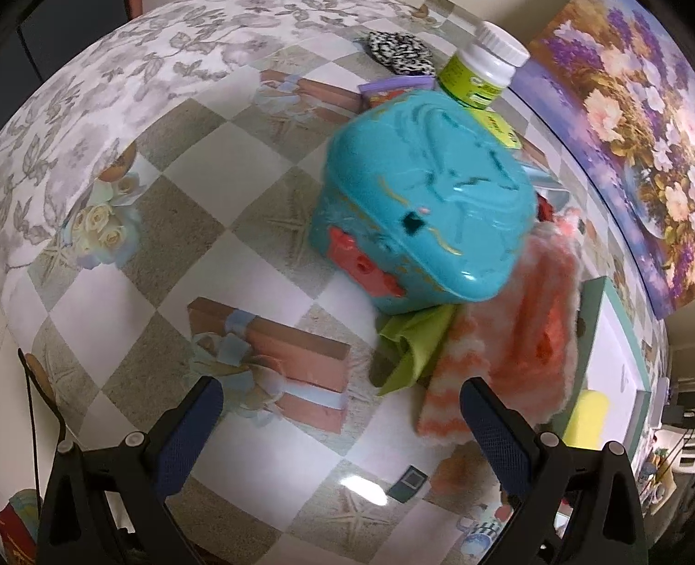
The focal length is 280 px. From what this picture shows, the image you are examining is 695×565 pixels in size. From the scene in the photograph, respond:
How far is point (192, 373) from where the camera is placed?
0.13 meters

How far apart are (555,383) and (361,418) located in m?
0.11

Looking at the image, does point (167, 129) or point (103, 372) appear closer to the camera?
point (103, 372)

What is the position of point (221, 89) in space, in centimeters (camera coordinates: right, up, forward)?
(-10.0, 15.9, 17.2)

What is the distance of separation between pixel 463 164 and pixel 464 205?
0.70 inches

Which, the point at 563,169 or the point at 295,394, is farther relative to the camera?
the point at 563,169

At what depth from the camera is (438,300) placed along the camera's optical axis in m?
0.10

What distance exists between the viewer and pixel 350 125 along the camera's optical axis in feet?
0.28

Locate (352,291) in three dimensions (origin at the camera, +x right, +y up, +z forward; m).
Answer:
(0.003, -0.005, 0.161)

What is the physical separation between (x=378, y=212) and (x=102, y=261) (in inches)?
6.47

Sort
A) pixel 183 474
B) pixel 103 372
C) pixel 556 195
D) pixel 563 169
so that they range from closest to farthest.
pixel 183 474 → pixel 103 372 → pixel 556 195 → pixel 563 169

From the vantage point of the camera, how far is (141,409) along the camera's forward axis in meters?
0.11

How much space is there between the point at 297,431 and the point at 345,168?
5.06 inches

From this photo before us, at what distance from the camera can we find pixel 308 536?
117 mm

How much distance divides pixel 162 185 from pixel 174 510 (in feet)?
0.66

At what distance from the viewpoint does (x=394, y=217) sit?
0.08m

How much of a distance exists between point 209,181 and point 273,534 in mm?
221

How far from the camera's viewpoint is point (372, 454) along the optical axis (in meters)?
0.14

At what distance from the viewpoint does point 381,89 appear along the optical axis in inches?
7.48

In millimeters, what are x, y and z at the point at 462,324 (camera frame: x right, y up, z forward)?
(55, -19, 126)

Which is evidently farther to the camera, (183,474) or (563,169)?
(563,169)

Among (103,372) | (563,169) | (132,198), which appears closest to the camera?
(103,372)

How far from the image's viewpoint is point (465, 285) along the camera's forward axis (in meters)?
0.09
